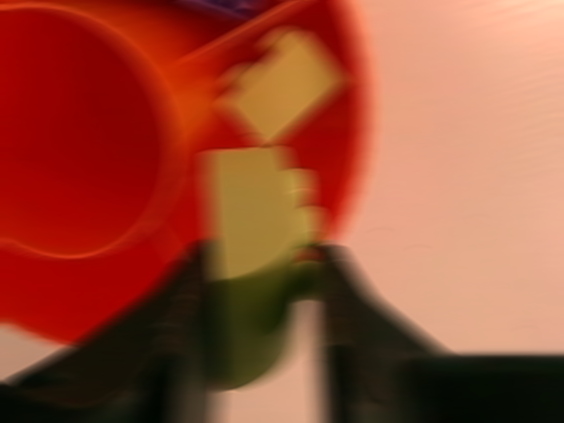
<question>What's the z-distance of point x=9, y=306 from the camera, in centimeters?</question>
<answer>It's about 20.4 centimetres away.</answer>
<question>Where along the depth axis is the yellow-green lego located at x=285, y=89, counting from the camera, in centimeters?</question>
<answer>I'd estimate 18.2 centimetres.</answer>
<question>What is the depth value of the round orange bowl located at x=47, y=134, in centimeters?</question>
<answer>The round orange bowl located at x=47, y=134 sits about 19.9 centimetres away.</answer>
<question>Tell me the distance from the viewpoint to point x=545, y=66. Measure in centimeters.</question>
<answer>It's roughly 24.0 centimetres from the lens.</answer>
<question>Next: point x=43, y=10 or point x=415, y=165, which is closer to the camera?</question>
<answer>Closer: point x=43, y=10</answer>
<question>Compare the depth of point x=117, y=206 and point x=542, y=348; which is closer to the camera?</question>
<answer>Looks like point x=117, y=206.</answer>
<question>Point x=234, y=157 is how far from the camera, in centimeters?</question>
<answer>Maybe 14.9 centimetres.</answer>
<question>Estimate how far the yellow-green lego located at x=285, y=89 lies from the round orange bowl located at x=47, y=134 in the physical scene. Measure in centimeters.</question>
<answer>My estimate is 7.6 centimetres.</answer>
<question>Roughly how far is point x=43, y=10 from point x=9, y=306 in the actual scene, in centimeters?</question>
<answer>Roughly 10.1 centimetres in a straight line.</answer>
